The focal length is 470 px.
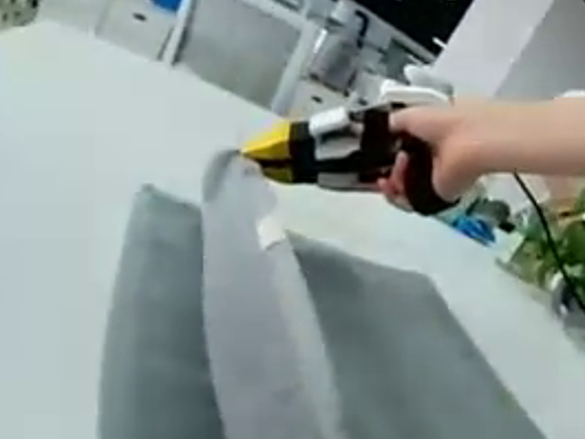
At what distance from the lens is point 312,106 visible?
9.283 feet

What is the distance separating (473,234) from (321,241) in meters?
0.658

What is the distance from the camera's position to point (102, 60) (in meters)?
0.785

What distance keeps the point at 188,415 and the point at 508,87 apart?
3638 mm

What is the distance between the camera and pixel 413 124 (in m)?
0.368

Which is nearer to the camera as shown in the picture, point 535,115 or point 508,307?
point 535,115

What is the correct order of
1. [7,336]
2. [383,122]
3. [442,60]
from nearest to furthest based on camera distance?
1. [7,336]
2. [383,122]
3. [442,60]

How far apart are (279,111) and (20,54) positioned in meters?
0.807

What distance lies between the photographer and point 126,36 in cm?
239.5

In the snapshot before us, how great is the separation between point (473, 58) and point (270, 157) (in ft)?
12.479

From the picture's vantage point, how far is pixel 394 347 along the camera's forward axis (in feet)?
1.230

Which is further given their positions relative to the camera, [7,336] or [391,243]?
[391,243]

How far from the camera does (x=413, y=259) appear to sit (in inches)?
25.91

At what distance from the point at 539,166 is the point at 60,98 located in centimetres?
52.1

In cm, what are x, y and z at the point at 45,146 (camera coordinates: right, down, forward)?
(-23.1, -6.9, 38.8)

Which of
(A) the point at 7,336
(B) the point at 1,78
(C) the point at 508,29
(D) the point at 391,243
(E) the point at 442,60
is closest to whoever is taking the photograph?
(A) the point at 7,336

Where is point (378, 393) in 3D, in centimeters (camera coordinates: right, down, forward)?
(5.7, 11.9, 30.0)

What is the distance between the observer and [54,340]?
8.29 inches

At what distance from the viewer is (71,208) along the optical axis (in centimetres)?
32.5

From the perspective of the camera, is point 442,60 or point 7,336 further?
point 442,60

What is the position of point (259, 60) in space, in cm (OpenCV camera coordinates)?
(-10.1, -44.2, 125.5)

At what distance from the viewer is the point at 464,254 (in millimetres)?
856

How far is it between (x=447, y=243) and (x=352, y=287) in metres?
0.487
